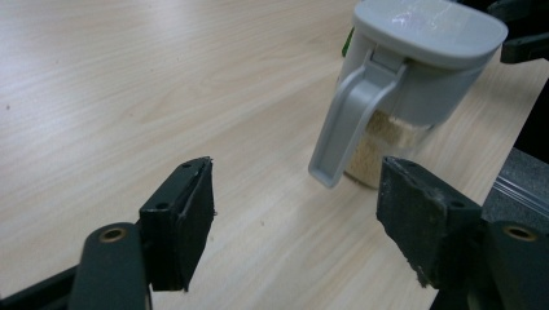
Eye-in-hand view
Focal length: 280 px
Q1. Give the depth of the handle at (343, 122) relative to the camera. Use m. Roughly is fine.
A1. Approximately 0.16 metres

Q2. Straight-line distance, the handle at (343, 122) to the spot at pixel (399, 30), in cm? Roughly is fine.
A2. Approximately 5 centimetres

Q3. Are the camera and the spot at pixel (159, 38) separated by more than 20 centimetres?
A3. Yes

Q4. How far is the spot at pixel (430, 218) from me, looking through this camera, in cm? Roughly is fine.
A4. Approximately 7 centimetres

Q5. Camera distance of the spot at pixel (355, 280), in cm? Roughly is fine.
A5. Approximately 17 centimetres

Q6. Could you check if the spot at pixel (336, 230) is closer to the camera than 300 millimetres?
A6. Yes

